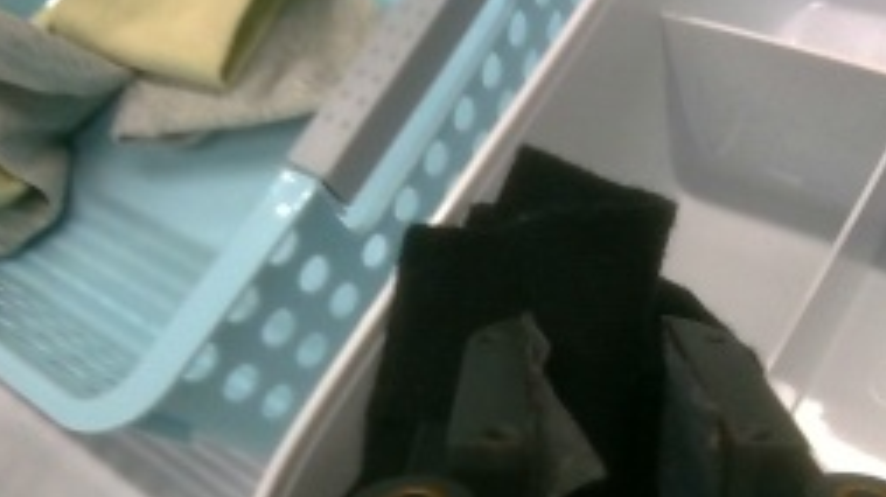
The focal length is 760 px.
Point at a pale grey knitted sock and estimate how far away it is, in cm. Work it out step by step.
Position in the image: (309, 47)
Endpoints: (150, 139), (376, 4)
Size in the image = √((376 - 150)² + (139 - 4)²) = 263 px
True size ≈ 9.1 cm
Distance = focal length × true size / size in the image = 760 × 9.1 / 263 = 26.3 cm
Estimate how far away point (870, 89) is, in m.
0.15
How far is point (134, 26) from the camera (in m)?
0.26
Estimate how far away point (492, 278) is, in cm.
9.4
